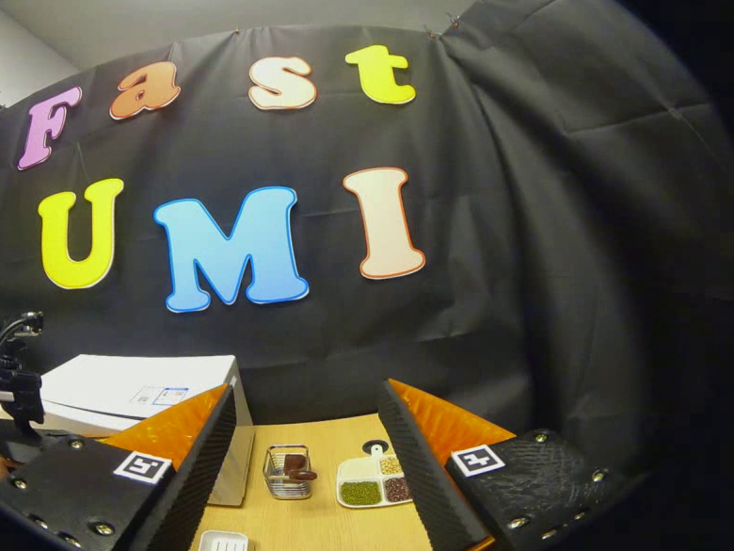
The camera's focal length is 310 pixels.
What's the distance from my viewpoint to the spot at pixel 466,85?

Approximately 72.8 cm.

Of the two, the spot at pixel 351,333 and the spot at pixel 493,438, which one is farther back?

The spot at pixel 351,333.

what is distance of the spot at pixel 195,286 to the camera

Approximately 60.4 cm.

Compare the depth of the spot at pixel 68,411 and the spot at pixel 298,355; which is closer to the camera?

The spot at pixel 68,411.

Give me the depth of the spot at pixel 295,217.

Approximately 66.9 cm.

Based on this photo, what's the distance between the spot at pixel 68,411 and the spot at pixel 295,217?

Approximately 64.7 cm.

